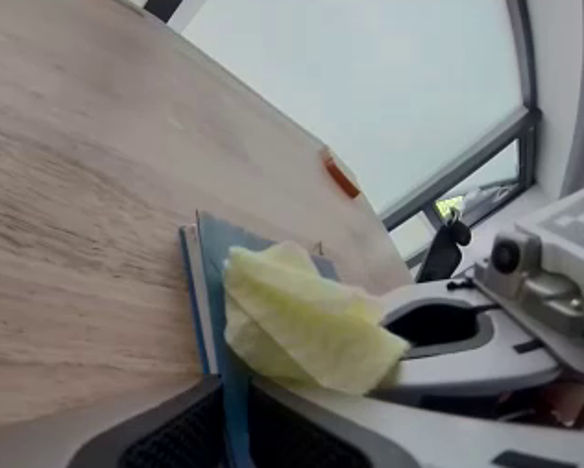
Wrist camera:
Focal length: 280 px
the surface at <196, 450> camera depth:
7.6 centimeters.
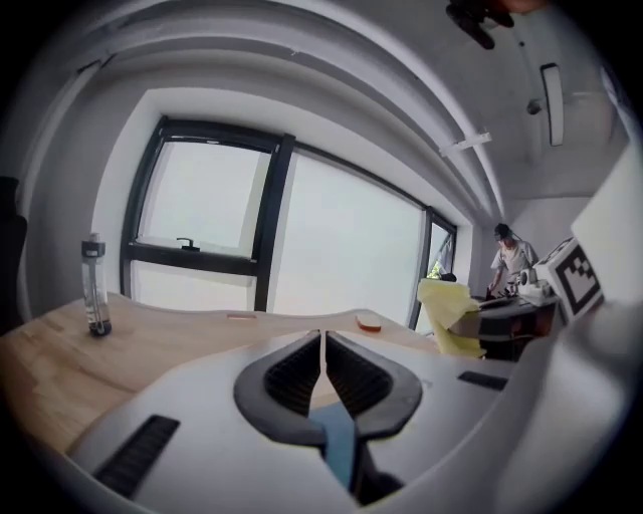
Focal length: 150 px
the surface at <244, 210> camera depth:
88.4 centimeters.
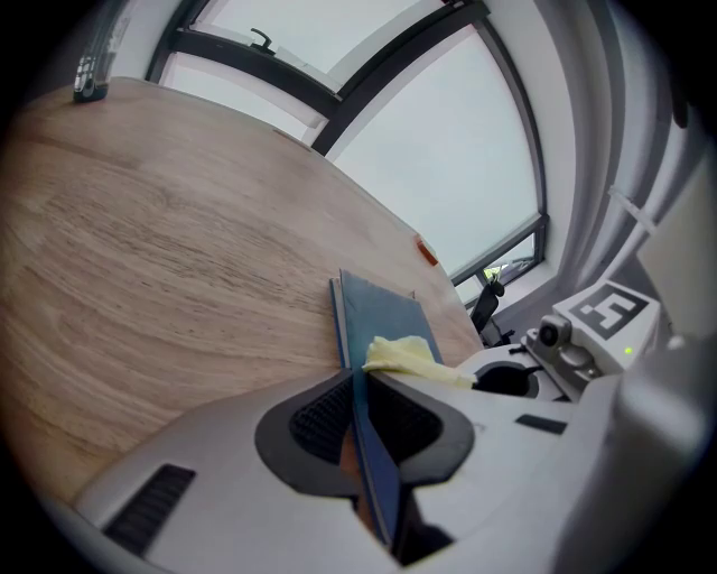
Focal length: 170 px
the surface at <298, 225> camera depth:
16.7 centimeters.
